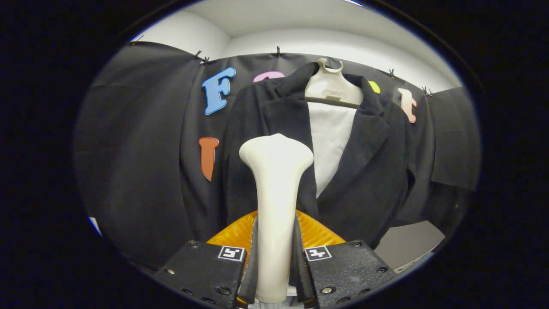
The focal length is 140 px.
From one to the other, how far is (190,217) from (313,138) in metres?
0.85

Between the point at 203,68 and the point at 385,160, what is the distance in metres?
1.07

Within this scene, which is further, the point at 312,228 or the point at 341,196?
the point at 341,196

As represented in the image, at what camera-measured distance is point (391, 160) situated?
19.4cm

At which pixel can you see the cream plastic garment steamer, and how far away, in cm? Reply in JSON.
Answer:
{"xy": [275, 201], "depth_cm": 11.2}

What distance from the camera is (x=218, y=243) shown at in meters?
0.07

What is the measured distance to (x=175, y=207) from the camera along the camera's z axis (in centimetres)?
55.2

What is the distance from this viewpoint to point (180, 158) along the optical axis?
63.3 cm

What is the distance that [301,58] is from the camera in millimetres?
609

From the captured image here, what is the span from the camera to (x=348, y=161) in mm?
194

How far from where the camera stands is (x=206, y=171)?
26.54 inches

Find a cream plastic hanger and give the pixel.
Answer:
[331,88]

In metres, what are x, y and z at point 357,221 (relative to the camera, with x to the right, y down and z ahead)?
(0.148, 0.138, 0.199)

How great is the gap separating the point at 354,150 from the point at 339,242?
165 mm

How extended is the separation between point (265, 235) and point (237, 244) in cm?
2.7

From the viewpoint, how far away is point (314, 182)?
0.20m

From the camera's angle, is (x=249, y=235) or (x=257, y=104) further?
(x=257, y=104)

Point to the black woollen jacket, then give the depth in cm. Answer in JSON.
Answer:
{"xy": [369, 171], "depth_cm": 19.6}

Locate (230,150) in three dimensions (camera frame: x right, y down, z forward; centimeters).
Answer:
(-8.3, -1.3, 22.9)

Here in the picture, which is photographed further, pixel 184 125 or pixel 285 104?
pixel 184 125
